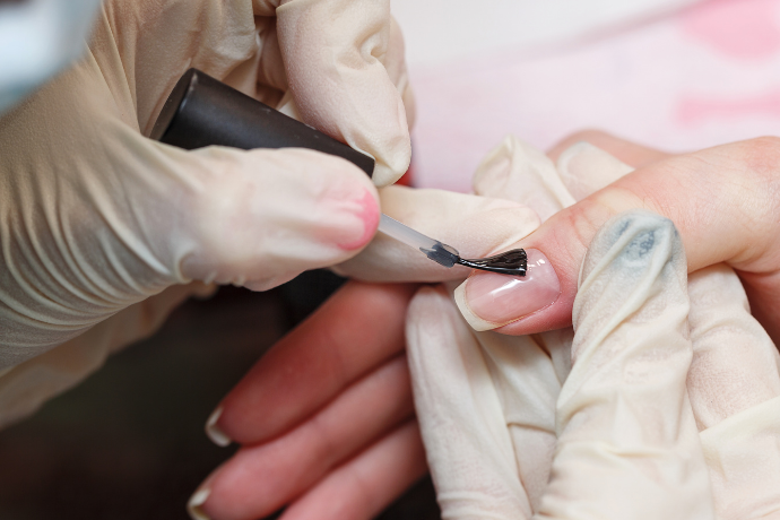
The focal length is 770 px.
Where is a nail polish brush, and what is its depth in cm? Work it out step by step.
Pixel: (269, 127)
Edge pixels: (171, 93), (523, 273)
Apparent size = √((523 − 171)² + (273 − 93)²) = 395 px
Physical size ≈ 6.2 cm
Distance from the camera = focal length × physical size / apparent size = 770 × 6.2 / 395 = 12.1 cm
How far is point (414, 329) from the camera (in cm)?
15.5
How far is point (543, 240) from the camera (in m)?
0.135
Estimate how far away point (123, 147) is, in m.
0.117
